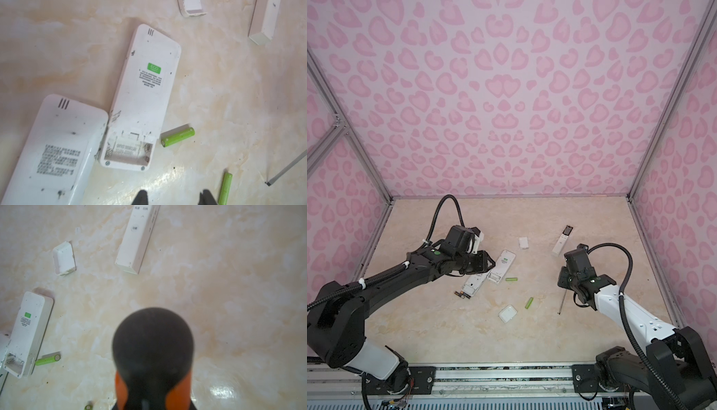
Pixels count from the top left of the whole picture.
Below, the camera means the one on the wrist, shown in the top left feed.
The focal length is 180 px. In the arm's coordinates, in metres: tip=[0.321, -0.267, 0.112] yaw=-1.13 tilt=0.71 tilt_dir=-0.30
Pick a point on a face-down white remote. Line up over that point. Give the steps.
Face-down white remote: at (145, 94)
Where the gripper would land: (123, 157)
Error right in the picture ~ 0.020 m
Error up in the picture ~ 0.059 m
Picture right, in the arm's axes = (cos(yaw), sin(yaw)) = (cos(-1.13), sin(-1.13)) = (0.427, -0.904)
Picture up, in the arm's axes = (-sin(yaw), cos(yaw)) = (0.904, 0.427)
Move = error right * picture right + error up * picture up = 0.020 * (0.427, -0.904) + 0.059 * (0.904, 0.427) = (0.062, 0.007) m
Goal = tip + move = (0.321, -0.267) + (0.062, 0.007) = (0.383, -0.260) m
Distance to move = sqrt(0.062**2 + 0.007**2) = 0.062 m
Lined up before the move (within 0.02 m)? 0.062 >= 0.02, so no
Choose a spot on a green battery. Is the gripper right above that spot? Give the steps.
Green battery: at (225, 188)
Where the gripper would land: (123, 157)
Error right in the picture ~ 0.145 m
Error up in the picture ~ -0.063 m
Picture right, in the arm's axes = (cos(yaw), sin(yaw)) = (cos(-1.13), sin(-1.13)) = (0.427, -0.904)
Picture up, in the arm's axes = (-sin(yaw), cos(yaw)) = (0.904, 0.427)
Move = error right * picture right + error up * picture up = 0.145 * (0.427, -0.904) + (-0.063) * (0.904, 0.427) = (0.005, -0.158) m
Goal = tip + move = (0.321, -0.267) + (0.005, -0.158) = (0.326, -0.425) m
Distance to move = sqrt(0.005**2 + (-0.158)**2) = 0.158 m
Lined up (within 0.02 m)? 0.158 >= 0.02, so no
